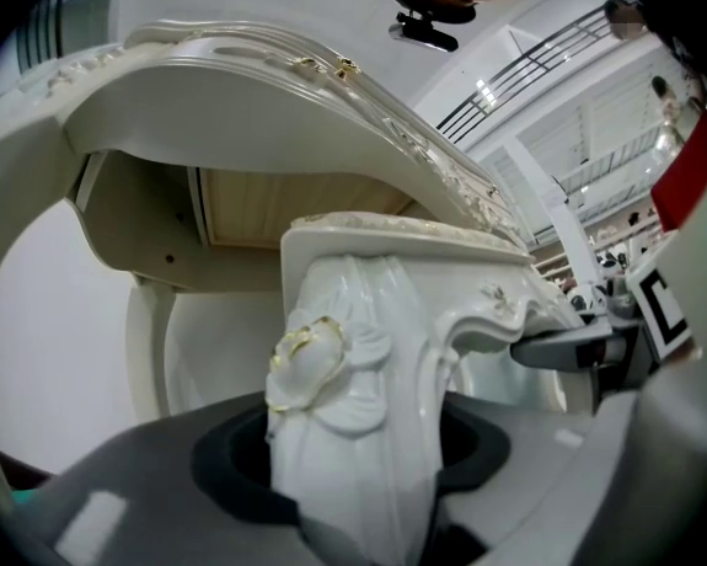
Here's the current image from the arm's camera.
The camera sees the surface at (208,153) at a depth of 0.076 meters.
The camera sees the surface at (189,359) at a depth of 0.294 meters.
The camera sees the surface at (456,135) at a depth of 2.021 meters.
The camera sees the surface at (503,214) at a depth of 0.347 meters.
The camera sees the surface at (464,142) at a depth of 1.976 meters.
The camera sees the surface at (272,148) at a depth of 0.092 meters.
